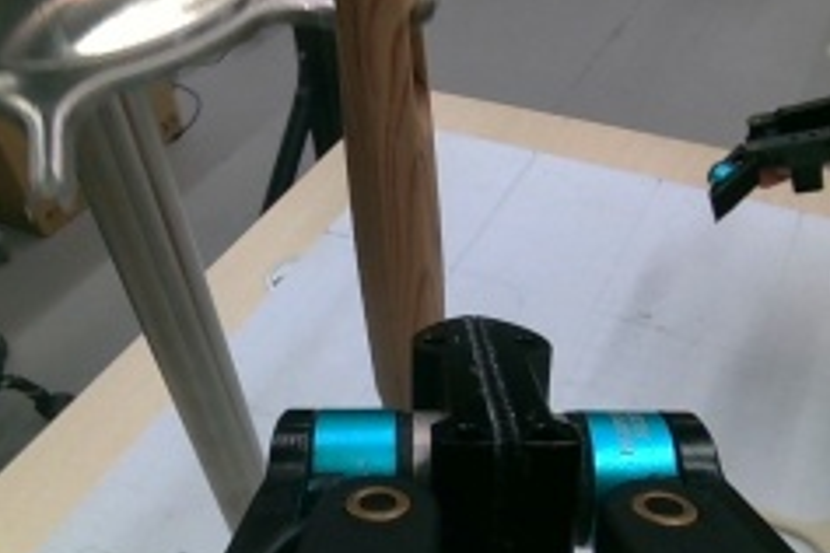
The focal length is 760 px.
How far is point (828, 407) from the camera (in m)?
0.528
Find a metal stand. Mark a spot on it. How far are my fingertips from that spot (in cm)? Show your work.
Where the fingertips would meet: at (465, 395), depth: about 11.4 cm
Metal stand: at (127, 180), depth: about 15.6 cm
Ahead = object depth - fingertip depth = 15.6 - 11.4 = 4.2 cm
Right of the fingertips: about -6.6 cm
Down from the fingertips: about -4.1 cm
Distance = sqrt(ahead^2 + right^2 + down^2) = sqrt(4.2^2 + (-6.6)^2 + (-4.1)^2) = 8.8 cm
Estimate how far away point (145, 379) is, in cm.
60.0
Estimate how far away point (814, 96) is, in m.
1.932
